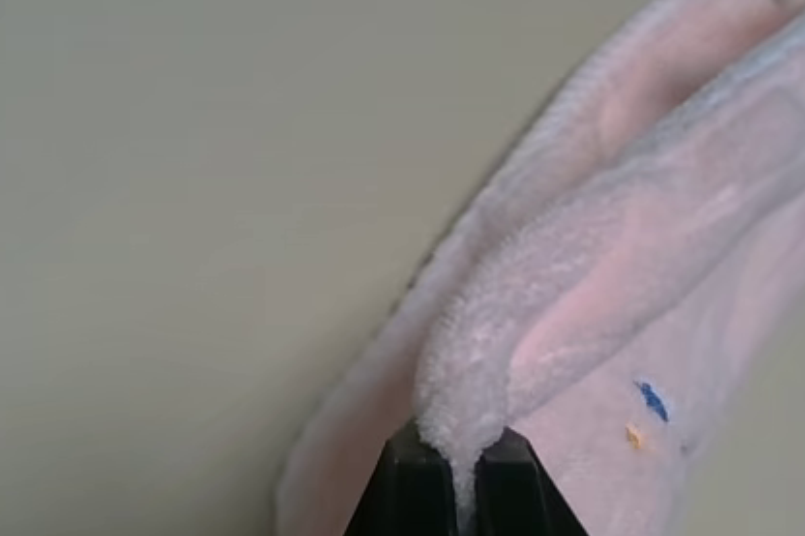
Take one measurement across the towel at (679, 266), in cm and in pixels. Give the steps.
True size ≈ 10.2 cm
Edge pixels: (507, 157), (773, 326)
Apparent size = √((773 − 507)² + (326 − 157)²) = 315 px
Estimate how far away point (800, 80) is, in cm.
22.0
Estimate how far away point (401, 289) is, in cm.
24.1
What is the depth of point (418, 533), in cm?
8.8
